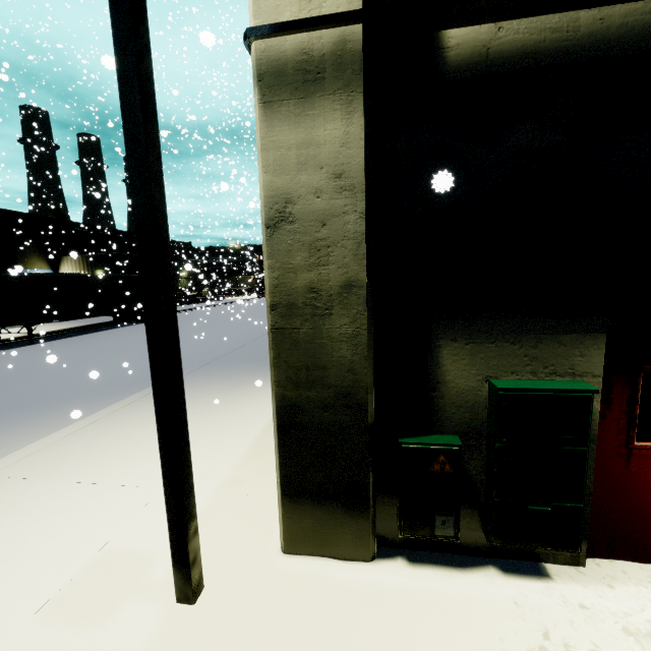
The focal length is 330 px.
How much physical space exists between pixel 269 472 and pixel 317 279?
132 inches

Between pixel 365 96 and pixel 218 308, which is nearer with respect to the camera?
pixel 365 96

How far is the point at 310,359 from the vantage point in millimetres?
3055

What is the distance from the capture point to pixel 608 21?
8.22ft

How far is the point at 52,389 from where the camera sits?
33.5 ft

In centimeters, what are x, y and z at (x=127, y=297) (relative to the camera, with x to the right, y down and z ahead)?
(-1549, -219, 2548)

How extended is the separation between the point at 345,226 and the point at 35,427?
8.76 meters

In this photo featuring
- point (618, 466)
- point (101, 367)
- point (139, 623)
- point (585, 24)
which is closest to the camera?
point (585, 24)

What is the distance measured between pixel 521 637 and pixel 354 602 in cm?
132

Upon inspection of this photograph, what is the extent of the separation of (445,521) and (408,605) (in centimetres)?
76

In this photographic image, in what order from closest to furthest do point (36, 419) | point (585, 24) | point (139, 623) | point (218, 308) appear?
point (585, 24)
point (139, 623)
point (36, 419)
point (218, 308)

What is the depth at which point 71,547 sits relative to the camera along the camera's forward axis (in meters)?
3.59

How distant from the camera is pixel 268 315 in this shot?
309 centimetres

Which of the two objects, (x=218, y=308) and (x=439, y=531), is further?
(x=218, y=308)

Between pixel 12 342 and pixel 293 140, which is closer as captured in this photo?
pixel 293 140

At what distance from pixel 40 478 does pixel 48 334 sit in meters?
22.0

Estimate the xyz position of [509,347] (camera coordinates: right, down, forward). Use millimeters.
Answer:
(1671, 199, 2963)

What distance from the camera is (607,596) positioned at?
2.86 meters

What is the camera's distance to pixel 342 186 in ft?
9.14

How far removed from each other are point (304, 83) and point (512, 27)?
171cm

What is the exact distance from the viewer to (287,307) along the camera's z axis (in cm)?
302

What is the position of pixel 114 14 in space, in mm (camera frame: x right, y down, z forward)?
(-1464, -2156, 2258)

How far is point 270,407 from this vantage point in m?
7.43
